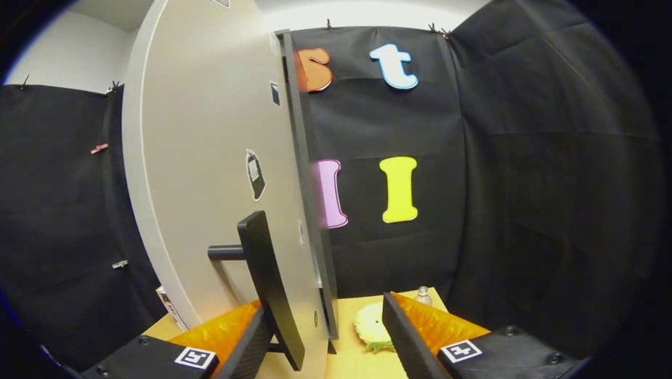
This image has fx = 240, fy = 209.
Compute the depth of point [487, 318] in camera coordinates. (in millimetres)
752 millimetres
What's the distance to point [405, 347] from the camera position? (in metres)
0.090 metres
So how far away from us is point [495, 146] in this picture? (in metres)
0.747 metres
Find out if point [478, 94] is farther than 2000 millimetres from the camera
no
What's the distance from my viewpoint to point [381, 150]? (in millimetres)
896 millimetres
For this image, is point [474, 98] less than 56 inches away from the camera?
yes
